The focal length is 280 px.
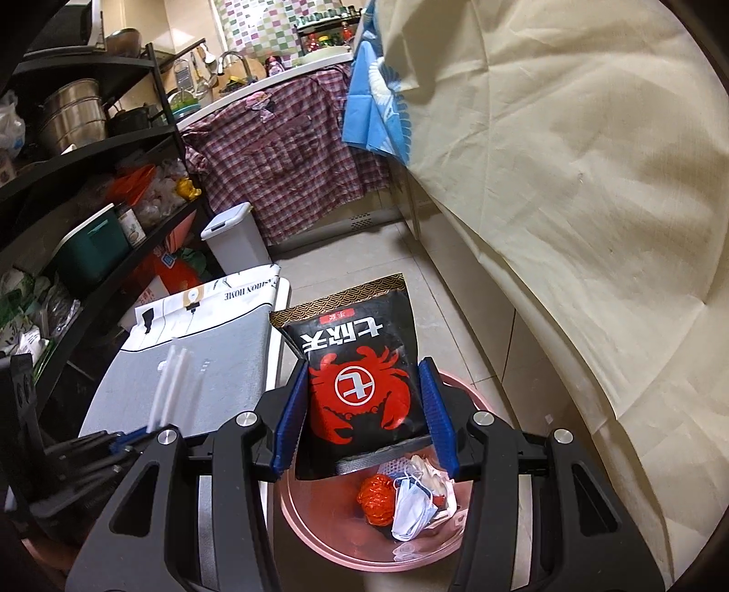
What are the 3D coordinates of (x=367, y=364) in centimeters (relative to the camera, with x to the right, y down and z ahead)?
(0.1, 2.8, 11.6)

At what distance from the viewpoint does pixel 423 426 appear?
104 millimetres

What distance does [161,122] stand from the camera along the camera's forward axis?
2.617 ft

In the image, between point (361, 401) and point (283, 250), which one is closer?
point (361, 401)

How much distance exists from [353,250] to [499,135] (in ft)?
3.416

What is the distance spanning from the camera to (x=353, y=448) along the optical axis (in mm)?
102

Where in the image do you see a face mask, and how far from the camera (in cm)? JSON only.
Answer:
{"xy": [412, 505], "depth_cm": 32.6}

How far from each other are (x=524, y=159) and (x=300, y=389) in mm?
189

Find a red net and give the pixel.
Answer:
(376,499)

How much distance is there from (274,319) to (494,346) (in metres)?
0.432

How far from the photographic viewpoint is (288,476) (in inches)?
10.38

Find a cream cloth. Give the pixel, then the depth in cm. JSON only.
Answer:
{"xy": [570, 181], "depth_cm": 11.0}

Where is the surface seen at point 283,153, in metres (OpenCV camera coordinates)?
(-0.334, -0.600, 1.009)

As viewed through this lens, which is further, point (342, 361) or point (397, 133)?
point (397, 133)

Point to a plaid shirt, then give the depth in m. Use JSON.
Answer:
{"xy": [292, 155], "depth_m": 1.021}

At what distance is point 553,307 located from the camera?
0.142 m

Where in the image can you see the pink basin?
[318,538]

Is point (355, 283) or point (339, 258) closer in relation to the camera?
point (355, 283)

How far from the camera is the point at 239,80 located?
1.048 meters

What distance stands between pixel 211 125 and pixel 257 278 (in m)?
0.876

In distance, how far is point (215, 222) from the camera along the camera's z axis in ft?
3.236

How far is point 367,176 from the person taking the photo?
3.574 feet
